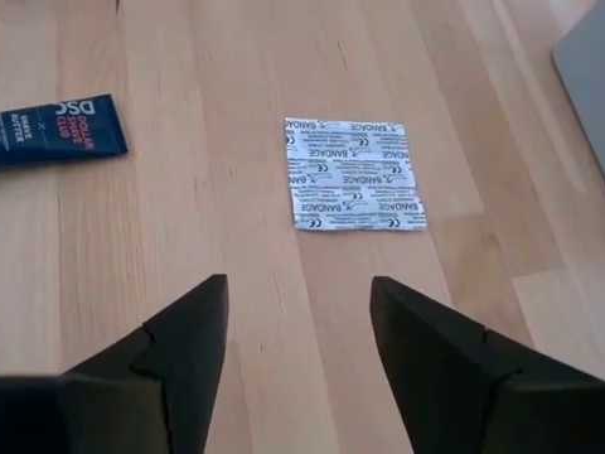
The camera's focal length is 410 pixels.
The vector from the square blister packet @ [354, 174] to the spot at pixel [247, 197] has a length of 3 inches.
The 3D distance between the spot at pixel [130, 51] and the spot at pixel [347, 298] comes to 9 inches.
As for the square blister packet @ [354, 174] and the spot at pixel [145, 207], the farther away is the square blister packet @ [354, 174].
The camera is separated from the spot at pixel [349, 247] by 10 inches.
The real-world distance between the spot at pixel [349, 247] and the spot at pixel [91, 112] is approximately 7 inches.
In this image, the depth of the spot at pixel [91, 112] is roughly 10 inches.
